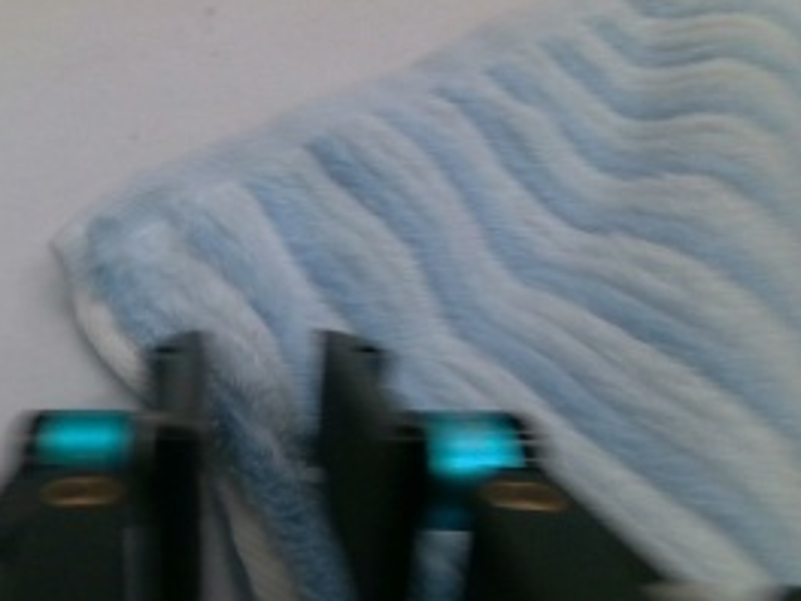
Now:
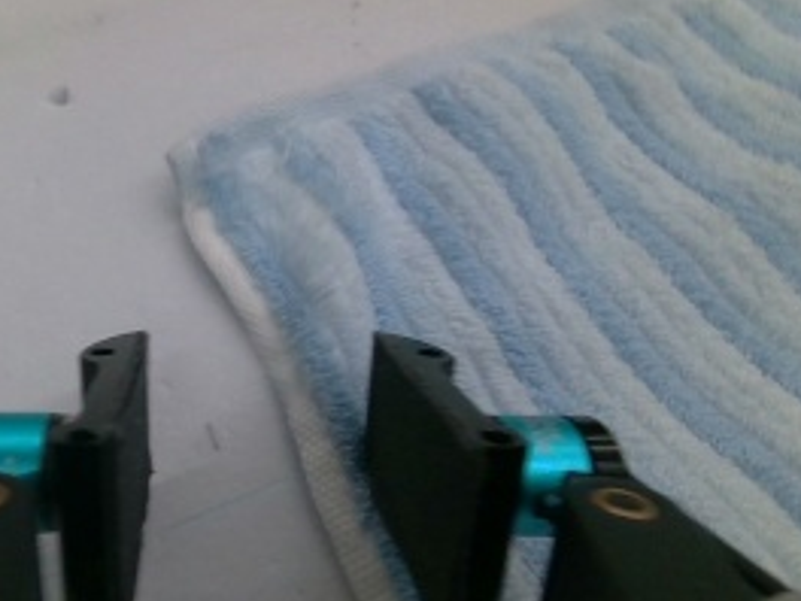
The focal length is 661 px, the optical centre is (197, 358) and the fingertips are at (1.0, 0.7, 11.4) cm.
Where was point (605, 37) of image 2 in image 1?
[487, 79]
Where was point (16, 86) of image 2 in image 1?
out of view
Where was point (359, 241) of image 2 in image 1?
[279, 329]
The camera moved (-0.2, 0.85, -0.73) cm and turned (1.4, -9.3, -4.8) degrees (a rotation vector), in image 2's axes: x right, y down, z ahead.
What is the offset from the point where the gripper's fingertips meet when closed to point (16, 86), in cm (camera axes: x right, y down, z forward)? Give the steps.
Same point in image 1: out of view, so can't triangulate
Depth ~ 17.3 cm
Right of the camera = (x - centre x) * depth / focal length = (16 - 197) * 17.3 / 661 = -4.7 cm
Down from the camera = (y - centre y) * depth / focal length = (86 - 358) * 17.3 / 661 = -7.1 cm
Offset = (right, down, depth) - fingertips = (-4.7, -7.1, 17.3) - (1.0, 0.7, 11.4) = (-5.7, -7.8, 5.9) cm
Between the fingers? no
